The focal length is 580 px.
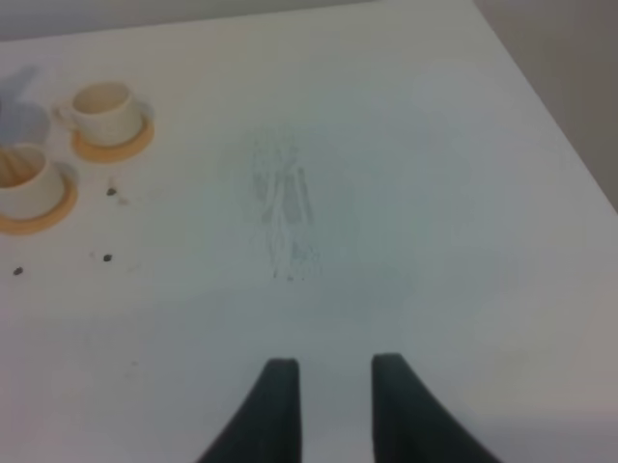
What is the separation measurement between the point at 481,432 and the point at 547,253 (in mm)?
155

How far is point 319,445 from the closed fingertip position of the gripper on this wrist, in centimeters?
24.5

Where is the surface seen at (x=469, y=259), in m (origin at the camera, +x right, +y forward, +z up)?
(0.121, 0.433, -0.018)

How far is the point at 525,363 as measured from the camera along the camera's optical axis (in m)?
0.377

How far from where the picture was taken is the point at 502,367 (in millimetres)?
376

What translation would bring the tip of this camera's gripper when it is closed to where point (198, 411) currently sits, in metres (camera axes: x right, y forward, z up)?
(-0.072, 0.243, -0.079)

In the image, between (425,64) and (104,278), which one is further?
(425,64)

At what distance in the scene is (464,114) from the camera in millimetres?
545

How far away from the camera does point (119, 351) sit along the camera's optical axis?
1.290 ft

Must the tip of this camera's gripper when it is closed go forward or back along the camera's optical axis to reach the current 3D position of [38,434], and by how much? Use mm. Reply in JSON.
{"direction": "back", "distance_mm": 31}

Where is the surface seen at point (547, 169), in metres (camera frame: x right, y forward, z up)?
(0.201, 0.493, 0.056)

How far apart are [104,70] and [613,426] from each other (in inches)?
24.38

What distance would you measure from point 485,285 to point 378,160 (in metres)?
0.152

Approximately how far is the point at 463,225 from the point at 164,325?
238 millimetres

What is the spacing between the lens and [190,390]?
373mm

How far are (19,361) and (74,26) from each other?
1.528 ft

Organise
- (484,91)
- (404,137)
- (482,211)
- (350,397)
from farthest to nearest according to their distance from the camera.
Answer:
(484,91), (404,137), (482,211), (350,397)

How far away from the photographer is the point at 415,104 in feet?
1.831

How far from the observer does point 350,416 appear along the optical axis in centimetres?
35.7

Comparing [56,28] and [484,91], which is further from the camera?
[56,28]

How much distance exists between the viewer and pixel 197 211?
477mm

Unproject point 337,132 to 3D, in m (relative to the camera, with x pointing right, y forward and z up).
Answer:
(0.028, 0.536, 0.095)

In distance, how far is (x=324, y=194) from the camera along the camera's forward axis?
484 millimetres

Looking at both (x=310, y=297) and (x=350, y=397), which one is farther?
(x=310, y=297)

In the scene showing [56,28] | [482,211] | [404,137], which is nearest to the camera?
[482,211]

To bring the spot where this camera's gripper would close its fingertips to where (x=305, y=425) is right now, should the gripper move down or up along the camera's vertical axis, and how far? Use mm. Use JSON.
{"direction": "down", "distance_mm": 85}

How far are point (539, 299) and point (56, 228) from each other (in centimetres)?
37.1
